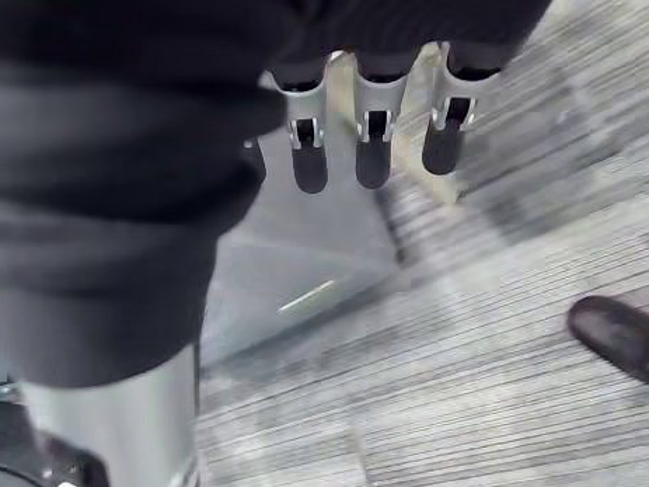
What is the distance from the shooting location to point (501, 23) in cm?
8.7

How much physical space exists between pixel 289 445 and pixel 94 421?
28.61 inches

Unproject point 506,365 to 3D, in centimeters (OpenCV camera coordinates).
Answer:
(22.7, 15.3, 56.8)

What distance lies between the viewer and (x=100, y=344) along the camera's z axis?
2.46 inches

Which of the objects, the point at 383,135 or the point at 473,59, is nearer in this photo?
the point at 473,59

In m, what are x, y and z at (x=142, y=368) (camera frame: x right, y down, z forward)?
(-0.028, 0.019, 0.067)

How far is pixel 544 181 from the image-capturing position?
57.4cm

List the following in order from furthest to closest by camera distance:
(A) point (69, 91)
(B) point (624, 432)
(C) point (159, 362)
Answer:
(B) point (624, 432) → (C) point (159, 362) → (A) point (69, 91)

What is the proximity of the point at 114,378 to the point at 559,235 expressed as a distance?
1.938ft

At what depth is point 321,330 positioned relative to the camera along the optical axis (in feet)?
2.304

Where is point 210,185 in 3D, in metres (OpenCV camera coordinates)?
(-0.016, -0.008, 0.063)

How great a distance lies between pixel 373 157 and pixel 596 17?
1.800 feet

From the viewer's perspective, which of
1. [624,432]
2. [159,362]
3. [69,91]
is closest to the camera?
[69,91]

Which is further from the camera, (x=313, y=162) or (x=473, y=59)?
(x=313, y=162)

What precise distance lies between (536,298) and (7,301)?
59.4cm

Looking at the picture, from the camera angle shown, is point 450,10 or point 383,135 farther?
point 383,135

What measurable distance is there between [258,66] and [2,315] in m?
0.049

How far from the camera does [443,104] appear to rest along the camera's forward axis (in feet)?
0.481

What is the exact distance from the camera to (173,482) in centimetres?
8.0

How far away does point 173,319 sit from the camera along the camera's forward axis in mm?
67

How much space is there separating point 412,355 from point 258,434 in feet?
1.096

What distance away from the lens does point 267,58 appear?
0.061 m

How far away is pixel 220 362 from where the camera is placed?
84.5 cm
